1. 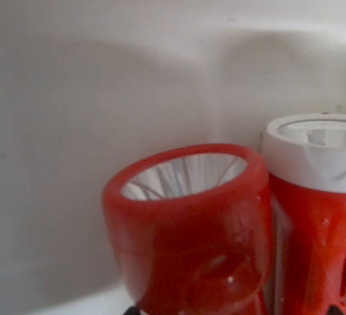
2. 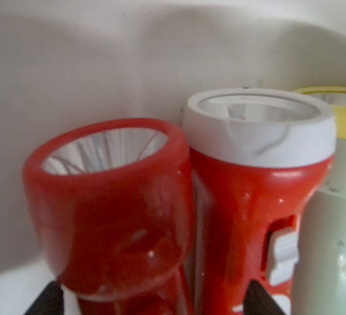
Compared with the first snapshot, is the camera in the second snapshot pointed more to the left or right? right
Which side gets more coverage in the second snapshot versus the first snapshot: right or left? right
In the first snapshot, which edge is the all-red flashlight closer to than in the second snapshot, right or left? right
